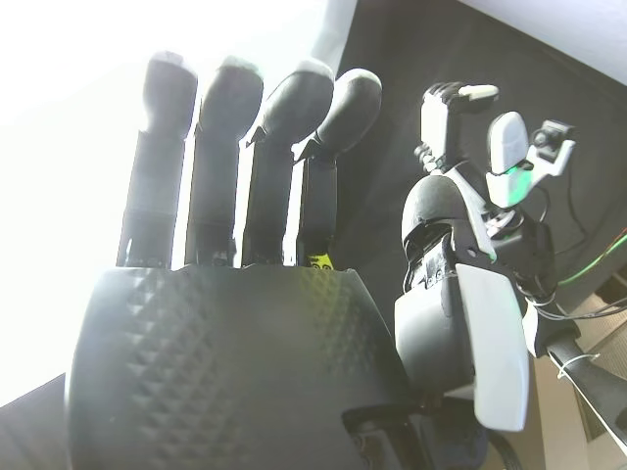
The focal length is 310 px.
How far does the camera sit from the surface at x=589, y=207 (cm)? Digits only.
88.2
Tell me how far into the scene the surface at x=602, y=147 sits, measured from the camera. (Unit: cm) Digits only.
80.0
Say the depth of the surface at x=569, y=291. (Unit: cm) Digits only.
99.7
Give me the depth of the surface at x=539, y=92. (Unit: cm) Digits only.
76.7
